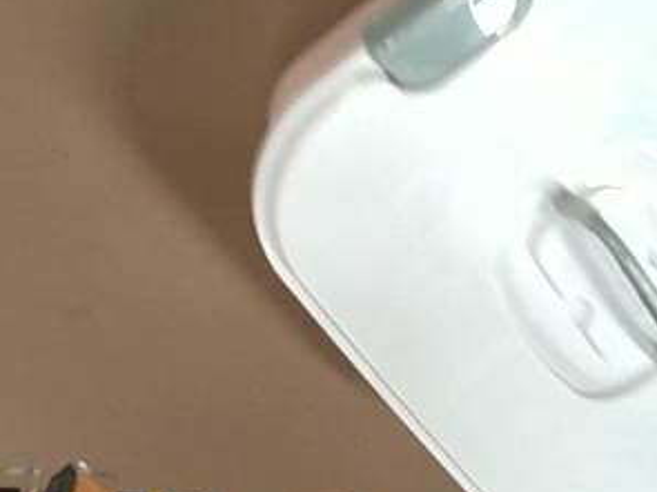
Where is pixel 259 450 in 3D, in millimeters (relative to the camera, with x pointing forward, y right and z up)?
(604, -49, -146)

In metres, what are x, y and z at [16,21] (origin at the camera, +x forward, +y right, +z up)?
(0.457, -0.168, 0.121)

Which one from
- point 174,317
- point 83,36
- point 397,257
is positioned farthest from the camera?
point 174,317

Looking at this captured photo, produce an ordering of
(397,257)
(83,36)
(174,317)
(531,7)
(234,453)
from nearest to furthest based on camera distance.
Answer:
(531,7)
(397,257)
(83,36)
(174,317)
(234,453)

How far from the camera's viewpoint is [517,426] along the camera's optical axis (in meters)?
0.44

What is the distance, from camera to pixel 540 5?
353mm

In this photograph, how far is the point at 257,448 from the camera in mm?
604

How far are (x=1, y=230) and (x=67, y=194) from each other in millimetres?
47

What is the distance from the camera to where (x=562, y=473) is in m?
0.46

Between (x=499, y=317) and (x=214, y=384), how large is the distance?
0.764 ft

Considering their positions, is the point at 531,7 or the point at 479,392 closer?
the point at 531,7

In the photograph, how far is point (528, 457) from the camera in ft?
1.49

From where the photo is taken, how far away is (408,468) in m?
0.64

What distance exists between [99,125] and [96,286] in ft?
0.34

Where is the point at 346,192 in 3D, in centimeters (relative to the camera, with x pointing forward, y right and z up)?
(36.8, 0.6, 2.2)

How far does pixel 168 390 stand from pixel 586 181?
0.31m

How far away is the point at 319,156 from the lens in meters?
0.36

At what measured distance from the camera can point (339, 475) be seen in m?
0.63

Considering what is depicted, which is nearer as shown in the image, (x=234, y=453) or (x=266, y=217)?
(x=266, y=217)

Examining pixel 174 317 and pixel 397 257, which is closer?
pixel 397 257

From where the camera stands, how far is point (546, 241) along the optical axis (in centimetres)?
40.0

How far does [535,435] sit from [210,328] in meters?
0.22

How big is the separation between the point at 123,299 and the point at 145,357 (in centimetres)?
4.5
